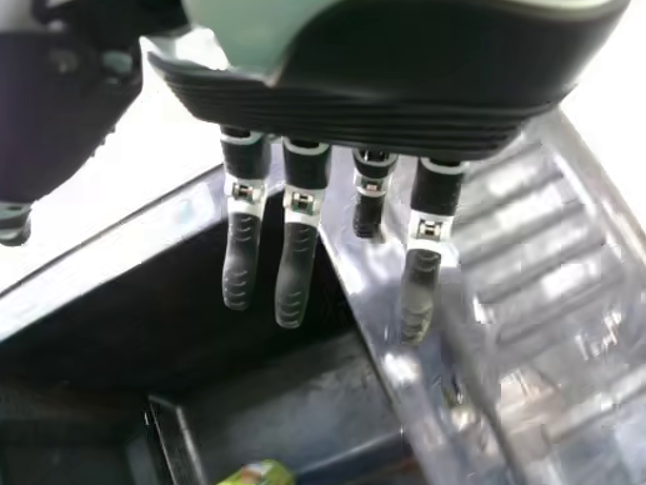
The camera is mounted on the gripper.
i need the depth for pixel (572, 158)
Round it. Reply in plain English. Relative to the camera, pixel (572, 158) sits at a depth of 0.20 meters.
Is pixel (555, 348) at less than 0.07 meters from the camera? nope
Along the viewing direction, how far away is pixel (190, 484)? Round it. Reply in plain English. Along the camera's viewing axis, pixel (190, 484) is 0.52 meters out.
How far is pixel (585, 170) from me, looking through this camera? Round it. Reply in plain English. The camera's distance to pixel (585, 170) comes out to 0.20 meters.
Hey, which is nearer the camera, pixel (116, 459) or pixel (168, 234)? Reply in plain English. Of pixel (116, 459) and pixel (168, 234), the camera is closer to pixel (168, 234).
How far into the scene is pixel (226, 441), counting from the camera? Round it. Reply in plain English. The distance between the lens and pixel (226, 441) is 0.54 meters.
